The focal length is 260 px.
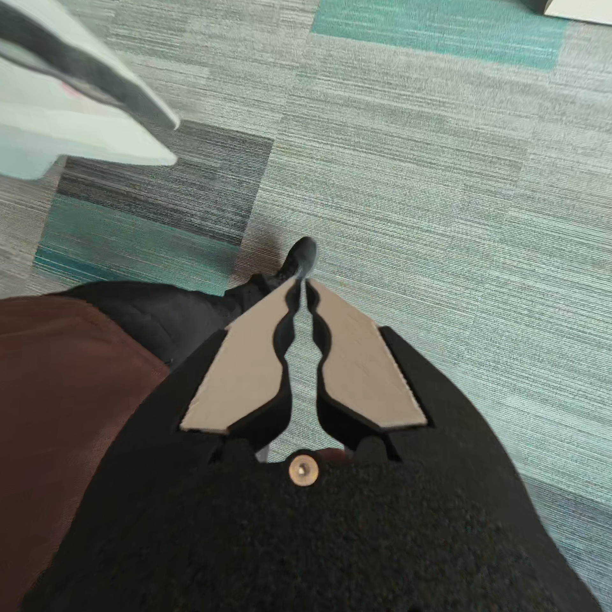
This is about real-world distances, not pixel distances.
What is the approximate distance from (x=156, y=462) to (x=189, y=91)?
1488 millimetres

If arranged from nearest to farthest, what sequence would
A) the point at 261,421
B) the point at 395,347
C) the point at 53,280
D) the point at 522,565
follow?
the point at 522,565 < the point at 261,421 < the point at 395,347 < the point at 53,280

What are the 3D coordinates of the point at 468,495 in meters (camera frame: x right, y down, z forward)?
(0.032, 0.038, 0.051)

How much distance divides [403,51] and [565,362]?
1.275 metres

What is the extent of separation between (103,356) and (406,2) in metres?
1.550

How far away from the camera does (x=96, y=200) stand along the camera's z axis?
3.705 ft

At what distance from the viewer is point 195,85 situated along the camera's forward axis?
109.7 centimetres

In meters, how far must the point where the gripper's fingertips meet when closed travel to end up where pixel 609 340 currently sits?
1.224

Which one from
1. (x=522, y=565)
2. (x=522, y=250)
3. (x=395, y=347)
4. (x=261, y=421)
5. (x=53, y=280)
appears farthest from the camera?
(x=53, y=280)

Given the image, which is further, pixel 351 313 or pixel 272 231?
pixel 272 231

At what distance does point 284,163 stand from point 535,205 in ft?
3.036

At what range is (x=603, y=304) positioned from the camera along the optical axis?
0.853 m

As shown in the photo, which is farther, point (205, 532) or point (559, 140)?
point (559, 140)

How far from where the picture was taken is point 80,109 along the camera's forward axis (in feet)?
0.311

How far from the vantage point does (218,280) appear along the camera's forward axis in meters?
1.042

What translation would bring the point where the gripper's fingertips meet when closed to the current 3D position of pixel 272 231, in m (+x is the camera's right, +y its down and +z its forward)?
(-0.134, -0.284, 0.870)

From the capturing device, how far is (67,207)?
3.762 feet

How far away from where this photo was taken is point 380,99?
0.990m

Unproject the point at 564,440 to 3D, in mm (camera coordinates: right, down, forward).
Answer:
(854, 443, 849)

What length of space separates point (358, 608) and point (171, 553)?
0.029 m

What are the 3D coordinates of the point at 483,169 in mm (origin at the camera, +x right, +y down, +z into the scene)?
(642, -493, 927)

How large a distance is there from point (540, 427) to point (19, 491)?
1225mm

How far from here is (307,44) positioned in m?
1.040

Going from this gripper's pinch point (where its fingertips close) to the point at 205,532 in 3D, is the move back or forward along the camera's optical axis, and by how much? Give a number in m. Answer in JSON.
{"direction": "back", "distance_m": 0.109}

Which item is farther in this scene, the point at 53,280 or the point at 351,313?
the point at 53,280

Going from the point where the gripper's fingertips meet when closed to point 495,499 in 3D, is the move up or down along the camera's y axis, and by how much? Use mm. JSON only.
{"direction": "down", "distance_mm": 52}

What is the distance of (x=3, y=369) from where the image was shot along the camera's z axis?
7.09 inches
